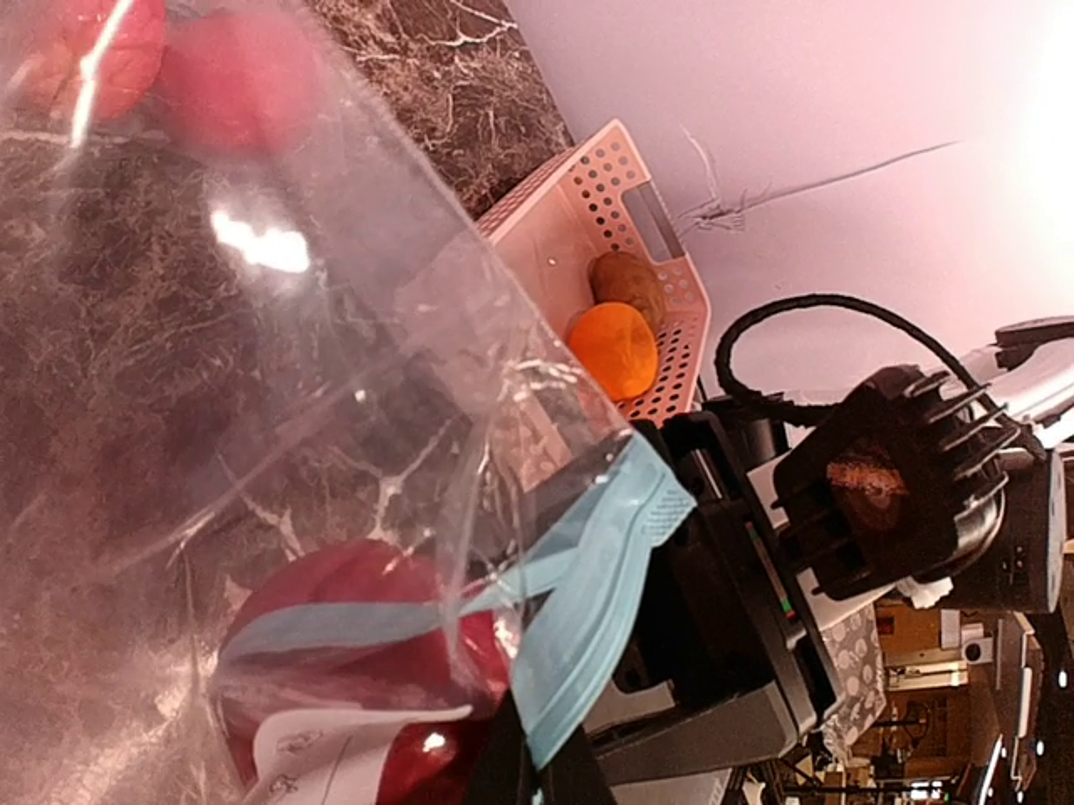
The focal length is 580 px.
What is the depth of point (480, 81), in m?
0.446
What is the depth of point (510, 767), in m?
0.067
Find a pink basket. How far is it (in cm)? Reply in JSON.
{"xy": [568, 217], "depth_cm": 51.1}
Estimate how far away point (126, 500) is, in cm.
18.8
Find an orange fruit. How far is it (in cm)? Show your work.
Position in the image: (613, 342)
Endpoints: (587, 310), (650, 385)
Size in the image = √((650 - 587)² + (385 - 310)²) = 98 px
Real size ≈ 7.8 cm
Distance from the camera = focal length · real size / size in the image = 580 · 7.8 / 98 = 46.2 cm
